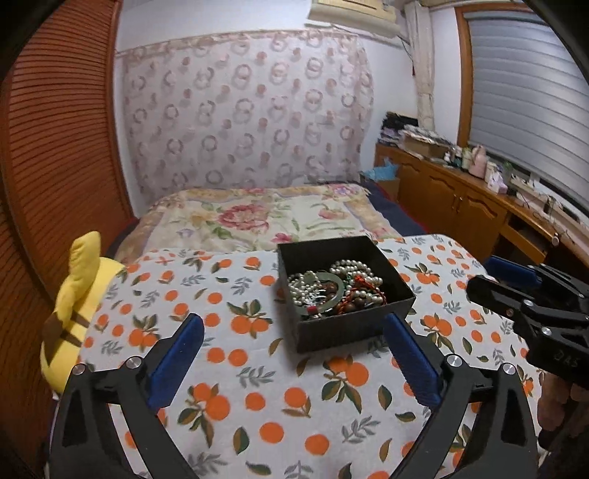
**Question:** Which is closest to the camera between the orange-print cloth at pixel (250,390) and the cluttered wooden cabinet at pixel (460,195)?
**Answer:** The orange-print cloth sits closer.

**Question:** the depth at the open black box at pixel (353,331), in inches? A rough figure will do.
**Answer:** 8in from the camera.

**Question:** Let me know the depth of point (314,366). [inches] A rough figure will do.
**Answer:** It's 8in away.

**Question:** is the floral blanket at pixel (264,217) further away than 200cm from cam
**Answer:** No

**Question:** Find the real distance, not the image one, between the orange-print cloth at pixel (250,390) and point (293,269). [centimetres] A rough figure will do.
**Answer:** Just about 17cm.

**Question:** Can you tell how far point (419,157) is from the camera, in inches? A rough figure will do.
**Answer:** Point (419,157) sits about 59in away.

